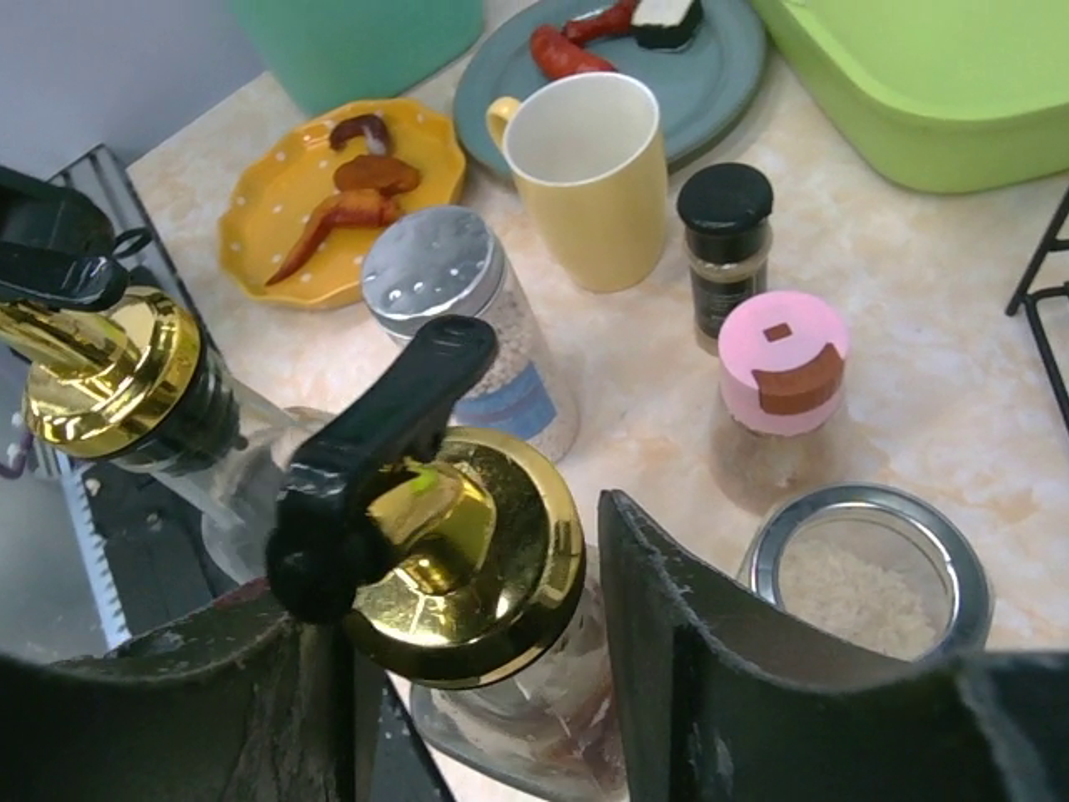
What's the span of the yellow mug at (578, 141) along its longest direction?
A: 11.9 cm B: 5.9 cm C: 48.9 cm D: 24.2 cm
A
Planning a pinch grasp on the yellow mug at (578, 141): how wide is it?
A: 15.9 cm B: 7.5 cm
B
